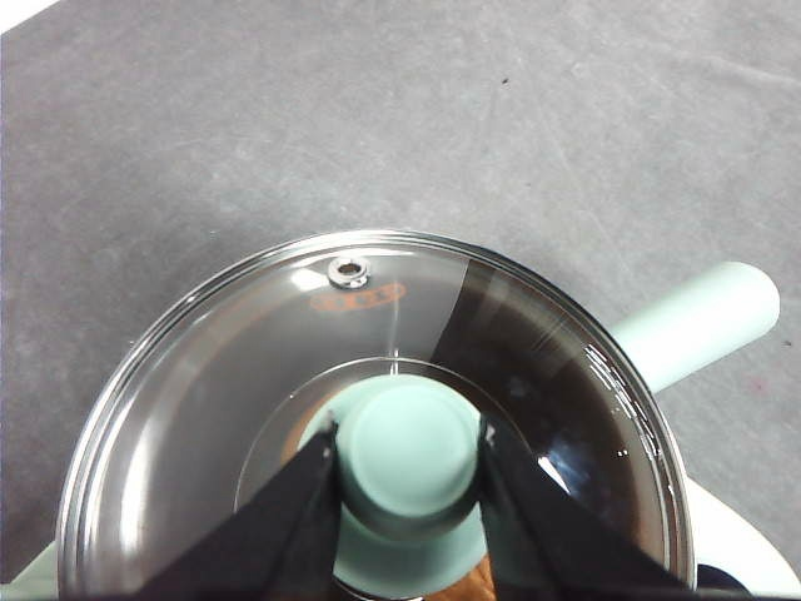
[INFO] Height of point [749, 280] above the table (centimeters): 12.0
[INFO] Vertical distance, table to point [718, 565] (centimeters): 6.6
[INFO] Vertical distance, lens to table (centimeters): 30.0
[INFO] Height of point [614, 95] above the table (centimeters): 0.0
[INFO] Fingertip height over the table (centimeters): 17.6
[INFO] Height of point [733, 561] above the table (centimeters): 6.3
